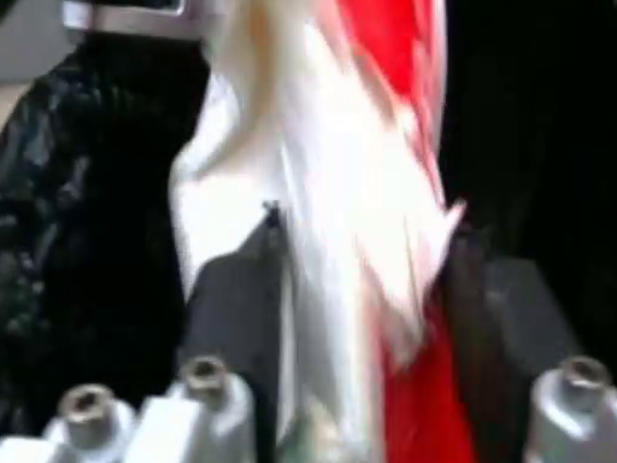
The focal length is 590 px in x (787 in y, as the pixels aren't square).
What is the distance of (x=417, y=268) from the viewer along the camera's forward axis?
0.116 m

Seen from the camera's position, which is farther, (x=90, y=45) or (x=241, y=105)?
(x=90, y=45)

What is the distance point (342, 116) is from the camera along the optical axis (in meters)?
0.117

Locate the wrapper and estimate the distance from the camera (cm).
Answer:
(341, 222), 11.1 cm

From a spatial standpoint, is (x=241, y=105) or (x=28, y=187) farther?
(x=28, y=187)

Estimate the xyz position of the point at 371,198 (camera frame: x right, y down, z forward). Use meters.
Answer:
(0.012, -0.005, 0.115)

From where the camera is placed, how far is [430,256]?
0.118 meters

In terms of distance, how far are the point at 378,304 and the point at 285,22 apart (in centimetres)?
4.6

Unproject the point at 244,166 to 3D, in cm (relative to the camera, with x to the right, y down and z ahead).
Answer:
(-1.4, -1.0, 12.5)

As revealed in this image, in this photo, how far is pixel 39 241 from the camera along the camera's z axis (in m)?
0.181

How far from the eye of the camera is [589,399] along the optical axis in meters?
0.076

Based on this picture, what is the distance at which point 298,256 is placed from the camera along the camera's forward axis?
0.114 meters

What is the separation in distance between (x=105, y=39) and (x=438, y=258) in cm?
11.8

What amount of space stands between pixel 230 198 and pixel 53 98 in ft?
0.305

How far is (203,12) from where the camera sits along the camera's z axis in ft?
0.626

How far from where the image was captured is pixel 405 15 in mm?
132

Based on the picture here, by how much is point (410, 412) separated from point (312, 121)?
48 mm

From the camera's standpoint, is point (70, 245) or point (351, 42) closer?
point (351, 42)
